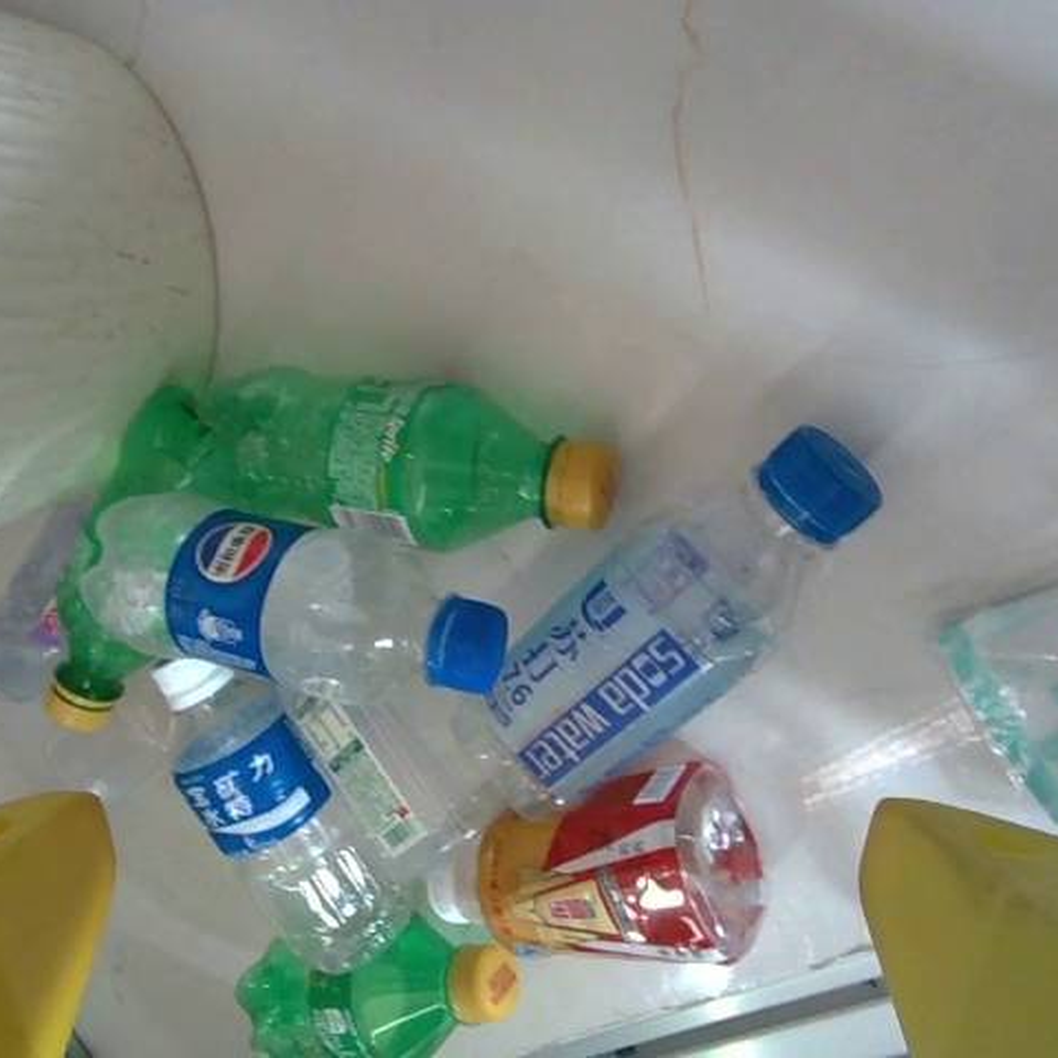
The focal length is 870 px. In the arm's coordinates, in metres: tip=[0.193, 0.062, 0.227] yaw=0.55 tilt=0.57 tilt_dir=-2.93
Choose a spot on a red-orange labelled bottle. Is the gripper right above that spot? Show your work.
Red-orange labelled bottle: pixel (624, 873)
Where the gripper would land: (815, 499)
Error right in the image ≈ -0.044 m
Error up in the image ≈ -0.131 m
Image right, in the arm's axes = (cos(yaw), sin(yaw)) = (cos(0.55), sin(0.55)) = (0.853, 0.523)
Image up, in the arm's axes = (-sin(yaw), cos(yaw)) = (-0.523, 0.853)
Move = error right × image right + error up × image up = -0.044 × (0.853, 0.523) + (-0.131) × (-0.523, 0.853) = (0.031, -0.135) m
Goal = tip + move = (0.193, 0.062) + (0.031, -0.135) = (0.224, -0.073) m
Distance to move = √(0.031² + (-0.135)²) = 0.139 m
Lined up (within 0.02 m)? 0.139 ≥ 0.02, so no
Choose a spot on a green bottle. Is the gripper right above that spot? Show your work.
Green bottle: pixel (369, 452)
Where the gripper would land: (815, 499)
Error right in the image ≈ -0.143 m
Error up in the image ≈ 0.000 m
Image right, in the arm's axes = (cos(yaw), sin(yaw)) = (cos(0.55), sin(0.55)) = (0.853, 0.523)
Image up, in the arm's axes = (-sin(yaw), cos(yaw)) = (-0.523, 0.853)
Move = error right × image right + error up × image up = -0.143 × (0.853, 0.523) + 0.000 × (-0.523, 0.853) = (-0.122, -0.075) m
Goal = tip + move = (0.193, 0.062) + (-0.122, -0.075) = (0.071, -0.013) m
Distance to move = √((-0.122)² + (-0.075)²) = 0.143 m
Lined up (within 0.02 m)? 0.143 ≥ 0.02, so no
